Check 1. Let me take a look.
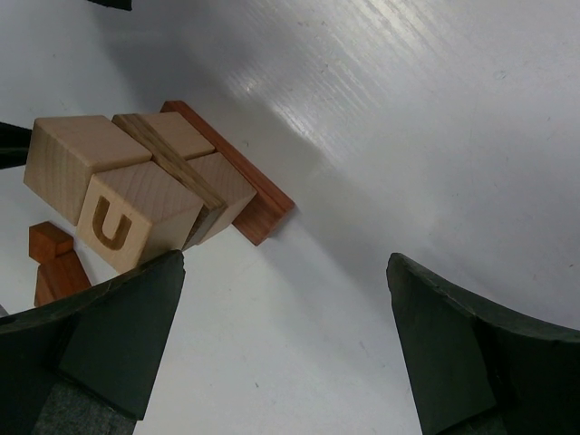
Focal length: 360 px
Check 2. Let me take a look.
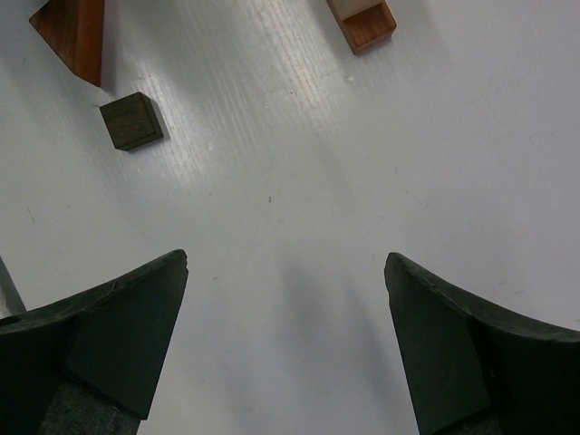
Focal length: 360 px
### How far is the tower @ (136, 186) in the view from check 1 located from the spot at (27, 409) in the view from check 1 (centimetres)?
Around 7.9 centimetres

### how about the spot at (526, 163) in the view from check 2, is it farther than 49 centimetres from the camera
No

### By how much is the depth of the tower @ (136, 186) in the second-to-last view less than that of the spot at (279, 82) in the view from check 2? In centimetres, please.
11.5 centimetres

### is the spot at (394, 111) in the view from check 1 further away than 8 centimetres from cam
Yes

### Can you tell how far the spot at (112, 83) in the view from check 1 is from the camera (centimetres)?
Around 21.7 centimetres

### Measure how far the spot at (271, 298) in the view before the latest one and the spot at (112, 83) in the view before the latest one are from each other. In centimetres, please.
Around 16.5 centimetres

